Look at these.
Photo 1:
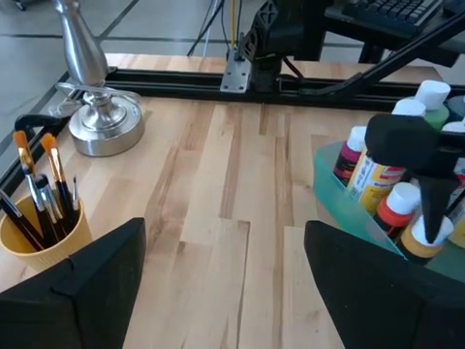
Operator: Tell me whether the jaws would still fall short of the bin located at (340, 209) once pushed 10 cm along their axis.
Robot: yes
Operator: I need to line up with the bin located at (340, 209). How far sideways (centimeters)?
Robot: Close to 16.9 cm to the right.
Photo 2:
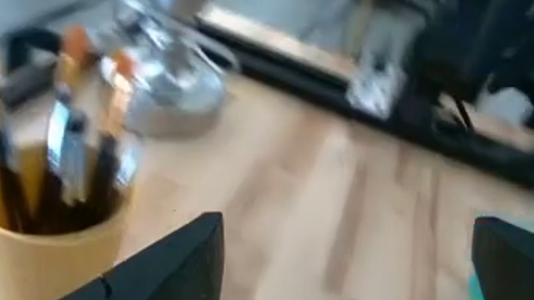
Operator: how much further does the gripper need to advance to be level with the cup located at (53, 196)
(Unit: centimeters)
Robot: That'd be 16.6 cm.
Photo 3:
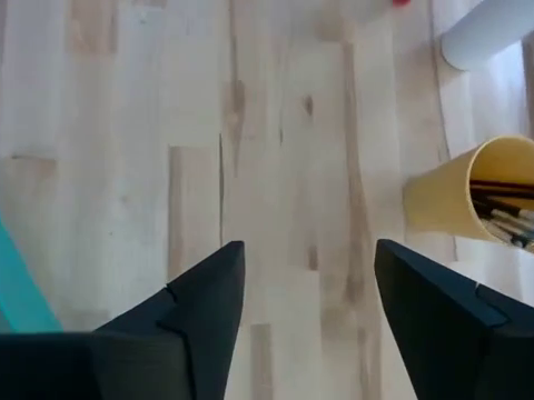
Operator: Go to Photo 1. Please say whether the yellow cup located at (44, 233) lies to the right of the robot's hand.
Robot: no
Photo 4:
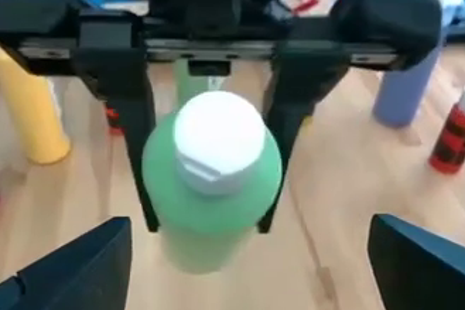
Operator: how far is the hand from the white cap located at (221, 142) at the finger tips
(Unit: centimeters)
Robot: Around 3.5 cm, I'd say.
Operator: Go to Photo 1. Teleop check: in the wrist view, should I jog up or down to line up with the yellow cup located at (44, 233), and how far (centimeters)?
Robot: Should be 11.7 cm down.
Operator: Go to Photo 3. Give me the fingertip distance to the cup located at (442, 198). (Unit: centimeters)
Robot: The fingertips are 20.9 cm from the cup located at (442, 198).
